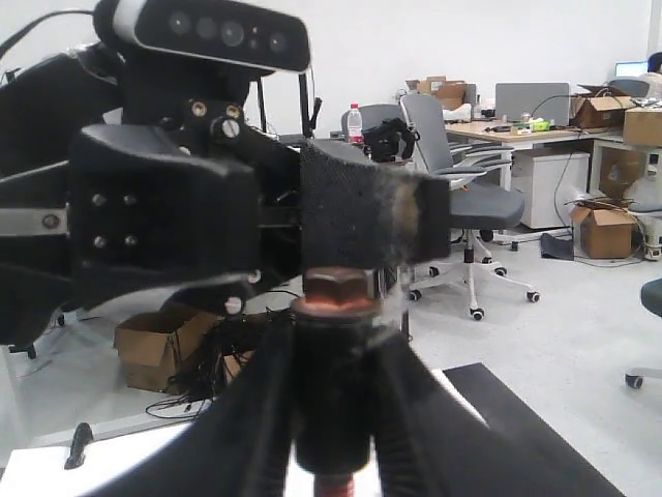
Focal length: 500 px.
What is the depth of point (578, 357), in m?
2.120
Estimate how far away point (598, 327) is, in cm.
234.6
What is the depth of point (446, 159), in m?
2.716
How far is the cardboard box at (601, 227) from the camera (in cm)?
305.8
